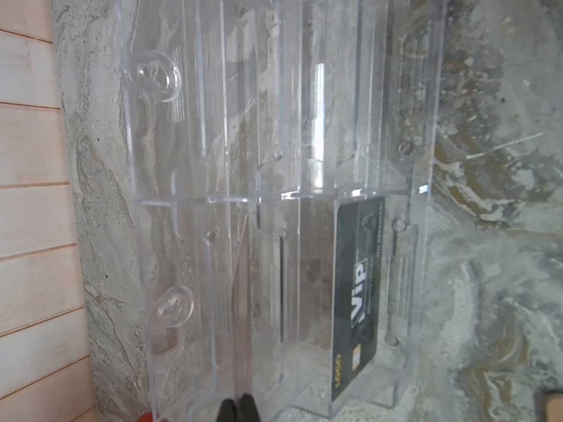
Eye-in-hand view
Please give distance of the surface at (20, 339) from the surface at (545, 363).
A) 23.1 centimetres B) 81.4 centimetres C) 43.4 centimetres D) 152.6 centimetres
C
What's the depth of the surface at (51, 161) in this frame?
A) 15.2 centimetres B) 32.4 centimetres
B
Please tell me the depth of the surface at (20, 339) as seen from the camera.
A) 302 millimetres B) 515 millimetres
A
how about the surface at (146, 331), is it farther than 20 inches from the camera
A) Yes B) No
B
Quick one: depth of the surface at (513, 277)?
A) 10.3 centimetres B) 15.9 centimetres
B
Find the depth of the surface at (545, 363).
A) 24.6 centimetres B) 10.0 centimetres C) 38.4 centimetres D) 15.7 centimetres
D
